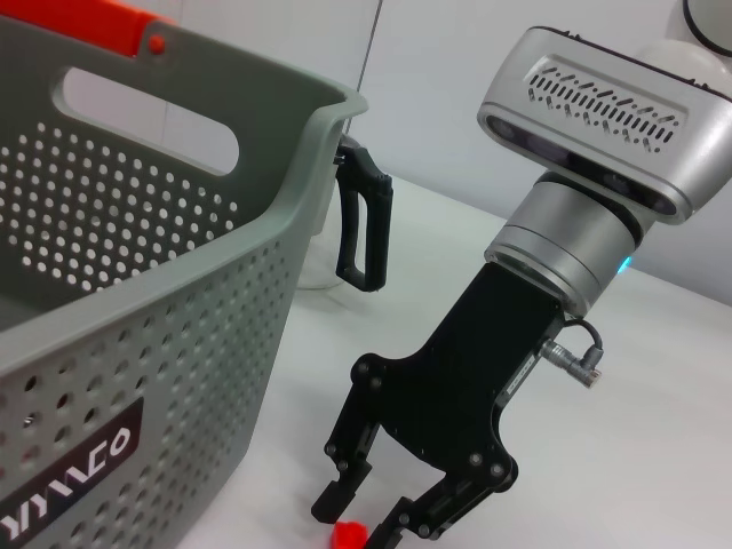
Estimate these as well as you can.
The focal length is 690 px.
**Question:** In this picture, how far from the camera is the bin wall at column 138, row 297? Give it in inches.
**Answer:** 6.8 in.

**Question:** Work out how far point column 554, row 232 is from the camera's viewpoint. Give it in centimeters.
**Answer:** 29.4 cm.

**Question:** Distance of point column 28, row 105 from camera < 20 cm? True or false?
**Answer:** False.

